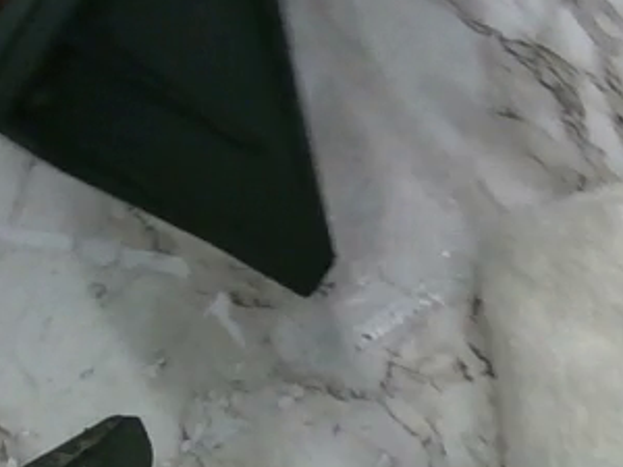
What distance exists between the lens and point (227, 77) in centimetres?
19.3

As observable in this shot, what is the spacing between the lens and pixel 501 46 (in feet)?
0.979

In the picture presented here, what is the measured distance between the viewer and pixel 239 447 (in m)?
0.268

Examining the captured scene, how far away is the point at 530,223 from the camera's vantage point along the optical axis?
0.245 metres

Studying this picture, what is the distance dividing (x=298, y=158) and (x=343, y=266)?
0.084 meters

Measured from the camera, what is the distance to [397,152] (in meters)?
0.291

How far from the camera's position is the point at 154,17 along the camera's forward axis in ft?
0.613

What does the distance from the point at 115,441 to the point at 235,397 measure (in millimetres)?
140

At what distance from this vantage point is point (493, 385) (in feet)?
0.873

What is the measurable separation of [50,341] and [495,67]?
165 millimetres

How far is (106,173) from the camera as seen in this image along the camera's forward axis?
19.1 centimetres

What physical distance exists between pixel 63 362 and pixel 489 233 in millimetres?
136

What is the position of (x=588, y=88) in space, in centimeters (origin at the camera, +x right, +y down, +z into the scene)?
(9.1, -4.8, 29.2)

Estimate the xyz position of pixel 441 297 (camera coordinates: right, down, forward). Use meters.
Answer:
(0.040, 0.020, 0.276)

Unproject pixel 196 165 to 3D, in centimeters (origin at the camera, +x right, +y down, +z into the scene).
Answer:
(-2.4, -1.4, 19.8)

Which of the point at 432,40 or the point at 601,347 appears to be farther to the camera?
the point at 432,40

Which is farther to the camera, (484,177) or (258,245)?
(484,177)

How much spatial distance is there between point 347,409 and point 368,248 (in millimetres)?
51

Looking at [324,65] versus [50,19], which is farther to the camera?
[324,65]

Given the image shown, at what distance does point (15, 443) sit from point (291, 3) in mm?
164

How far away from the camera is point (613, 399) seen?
8.39 inches

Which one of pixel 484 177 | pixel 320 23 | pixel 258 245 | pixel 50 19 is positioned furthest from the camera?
pixel 320 23

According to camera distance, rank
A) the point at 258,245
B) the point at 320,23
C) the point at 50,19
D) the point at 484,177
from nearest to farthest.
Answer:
the point at 50,19
the point at 258,245
the point at 484,177
the point at 320,23
